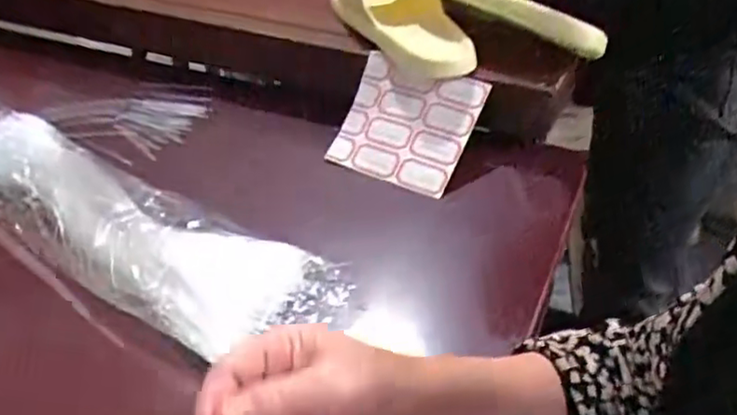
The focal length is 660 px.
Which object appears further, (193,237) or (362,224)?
(362,224)

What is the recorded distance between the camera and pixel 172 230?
23.99 inches

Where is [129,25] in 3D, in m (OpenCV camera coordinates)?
(-0.335, -0.255, 0.951)

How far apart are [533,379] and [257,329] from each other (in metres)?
0.231

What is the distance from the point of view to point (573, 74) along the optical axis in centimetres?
71.0

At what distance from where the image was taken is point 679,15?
2.381ft

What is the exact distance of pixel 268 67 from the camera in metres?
0.877

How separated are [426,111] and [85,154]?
365 mm

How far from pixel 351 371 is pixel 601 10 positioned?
512 mm

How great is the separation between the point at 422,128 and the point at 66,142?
388 millimetres

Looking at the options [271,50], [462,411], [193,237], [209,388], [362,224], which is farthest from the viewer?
[271,50]

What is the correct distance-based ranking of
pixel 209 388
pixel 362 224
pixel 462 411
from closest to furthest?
pixel 209 388 < pixel 462 411 < pixel 362 224

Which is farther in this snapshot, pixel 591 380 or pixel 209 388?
pixel 591 380

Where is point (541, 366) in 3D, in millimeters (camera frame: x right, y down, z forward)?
(110, 101, 415)

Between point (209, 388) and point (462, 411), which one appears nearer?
point (209, 388)

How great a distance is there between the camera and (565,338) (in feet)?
1.424

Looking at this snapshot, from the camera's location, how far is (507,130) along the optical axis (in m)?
0.712

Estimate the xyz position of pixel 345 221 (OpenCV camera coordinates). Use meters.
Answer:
(-0.023, 0.014, 0.674)

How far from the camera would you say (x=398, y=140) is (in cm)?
70.3

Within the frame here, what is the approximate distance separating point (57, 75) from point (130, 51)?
17.5 cm

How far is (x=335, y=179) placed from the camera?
0.699 m

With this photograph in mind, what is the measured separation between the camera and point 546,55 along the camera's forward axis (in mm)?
706

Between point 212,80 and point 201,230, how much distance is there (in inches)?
12.62
